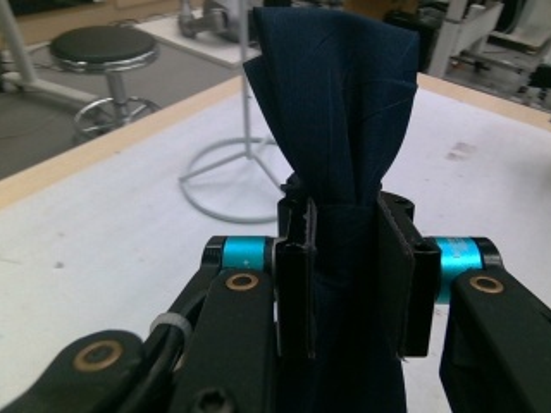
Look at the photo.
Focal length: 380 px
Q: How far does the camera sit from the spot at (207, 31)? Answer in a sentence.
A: From where the picture was taken, the spot at (207, 31) is about 2364 mm away.
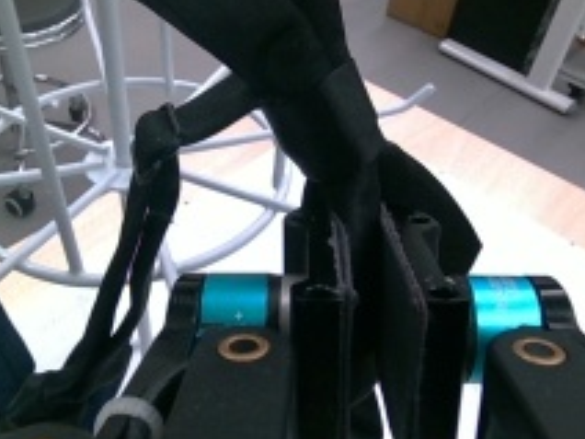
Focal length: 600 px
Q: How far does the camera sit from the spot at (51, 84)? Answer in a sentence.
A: From where the picture was taken, the spot at (51, 84) is about 1511 mm away.
